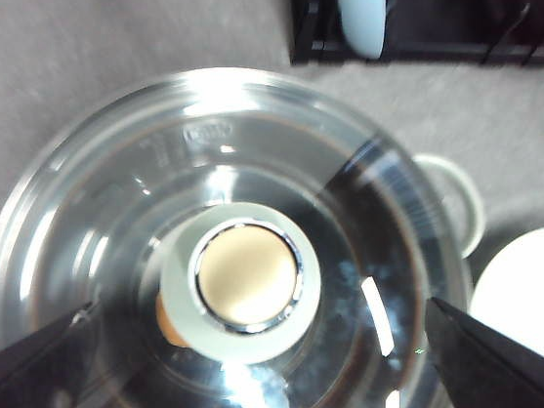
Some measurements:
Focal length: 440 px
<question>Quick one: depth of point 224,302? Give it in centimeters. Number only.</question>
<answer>17.1</answer>
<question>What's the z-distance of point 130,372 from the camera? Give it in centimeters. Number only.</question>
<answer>29.3</answer>
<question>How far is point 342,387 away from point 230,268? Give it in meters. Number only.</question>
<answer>0.157</answer>
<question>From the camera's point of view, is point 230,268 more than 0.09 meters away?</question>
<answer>Yes</answer>
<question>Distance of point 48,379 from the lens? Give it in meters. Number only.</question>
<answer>0.085</answer>
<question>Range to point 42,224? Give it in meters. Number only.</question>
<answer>0.224</answer>
